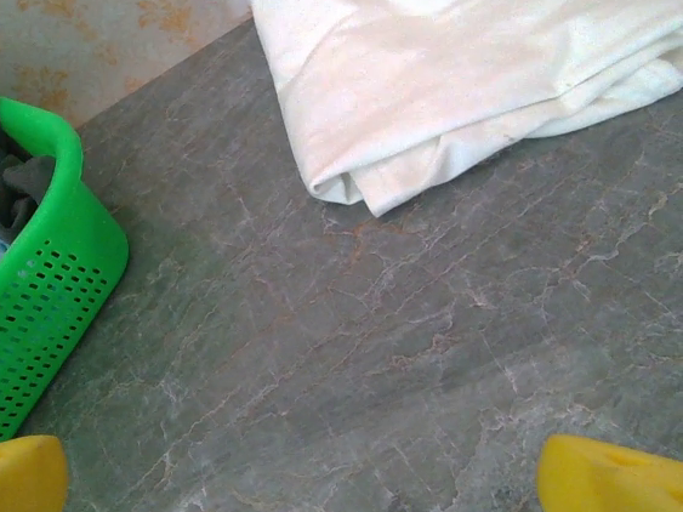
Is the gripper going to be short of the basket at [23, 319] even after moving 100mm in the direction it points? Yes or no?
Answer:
Yes.
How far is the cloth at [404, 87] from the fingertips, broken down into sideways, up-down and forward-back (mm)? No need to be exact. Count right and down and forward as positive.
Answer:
61, -52, 230
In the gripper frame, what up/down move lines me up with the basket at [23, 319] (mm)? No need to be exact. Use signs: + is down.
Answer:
72
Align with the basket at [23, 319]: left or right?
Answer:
left
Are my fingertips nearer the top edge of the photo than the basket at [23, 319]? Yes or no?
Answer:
No.
